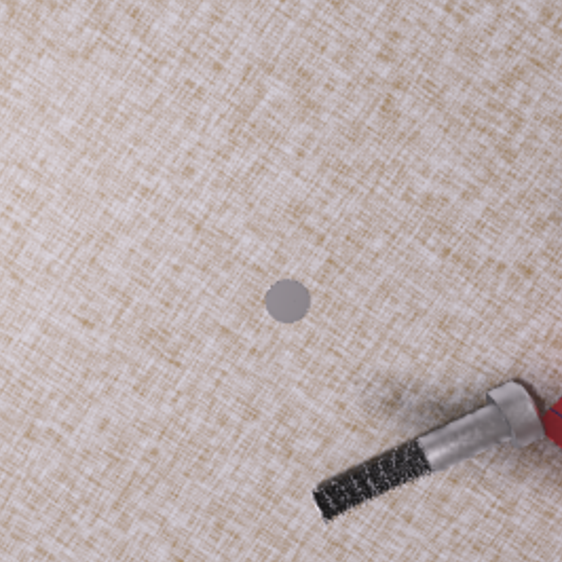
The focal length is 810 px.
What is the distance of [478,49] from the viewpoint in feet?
1.386

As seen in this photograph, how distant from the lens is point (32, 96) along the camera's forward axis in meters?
0.408

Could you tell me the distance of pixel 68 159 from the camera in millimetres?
413

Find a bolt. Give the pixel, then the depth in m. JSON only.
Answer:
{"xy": [438, 451], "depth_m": 0.420}

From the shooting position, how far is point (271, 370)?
43.4cm

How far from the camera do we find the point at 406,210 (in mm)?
429

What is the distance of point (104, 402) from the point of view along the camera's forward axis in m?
0.429

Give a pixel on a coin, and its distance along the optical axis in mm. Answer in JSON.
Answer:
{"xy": [286, 301], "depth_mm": 428}

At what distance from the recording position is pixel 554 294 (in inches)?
17.32

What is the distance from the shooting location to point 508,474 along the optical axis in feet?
1.475
